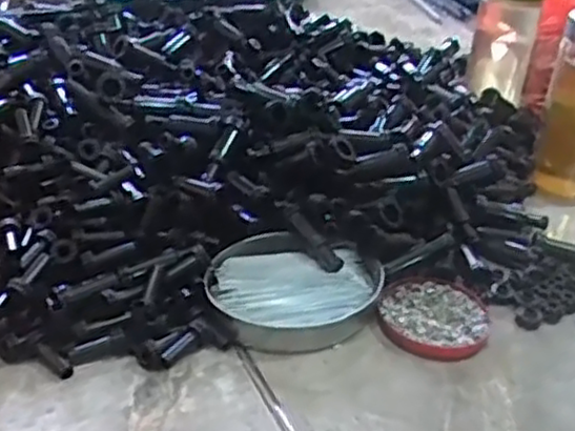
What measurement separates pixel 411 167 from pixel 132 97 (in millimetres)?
247

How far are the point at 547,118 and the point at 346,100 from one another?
19.9 cm

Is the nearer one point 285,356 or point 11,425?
point 11,425

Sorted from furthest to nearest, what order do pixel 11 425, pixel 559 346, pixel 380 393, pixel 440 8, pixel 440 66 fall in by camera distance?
pixel 440 8, pixel 440 66, pixel 559 346, pixel 380 393, pixel 11 425

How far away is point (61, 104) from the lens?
63.7 centimetres

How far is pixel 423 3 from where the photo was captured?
126.7cm

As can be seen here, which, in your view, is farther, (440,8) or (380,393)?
(440,8)

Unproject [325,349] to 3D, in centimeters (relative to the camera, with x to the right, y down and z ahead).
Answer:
(2.7, 9.5, 53.8)

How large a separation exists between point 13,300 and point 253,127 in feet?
0.832

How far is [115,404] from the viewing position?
0.477 m

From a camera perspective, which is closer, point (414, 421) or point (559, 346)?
point (414, 421)

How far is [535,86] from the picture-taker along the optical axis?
85.6 cm

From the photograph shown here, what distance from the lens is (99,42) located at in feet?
2.381

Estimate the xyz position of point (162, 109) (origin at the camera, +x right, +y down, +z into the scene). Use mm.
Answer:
(-107, -90, 649)

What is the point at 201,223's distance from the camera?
0.582 meters

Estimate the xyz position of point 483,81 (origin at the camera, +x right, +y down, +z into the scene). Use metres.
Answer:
(0.218, -0.149, 0.849)

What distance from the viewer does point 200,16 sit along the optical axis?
0.802 metres

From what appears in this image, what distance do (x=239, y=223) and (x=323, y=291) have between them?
8.4 cm

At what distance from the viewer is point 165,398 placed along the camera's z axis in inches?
19.11

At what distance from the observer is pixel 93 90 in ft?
2.074

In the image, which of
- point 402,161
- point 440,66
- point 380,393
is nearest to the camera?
point 380,393

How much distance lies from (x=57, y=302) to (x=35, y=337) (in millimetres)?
27

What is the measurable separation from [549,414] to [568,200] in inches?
11.37
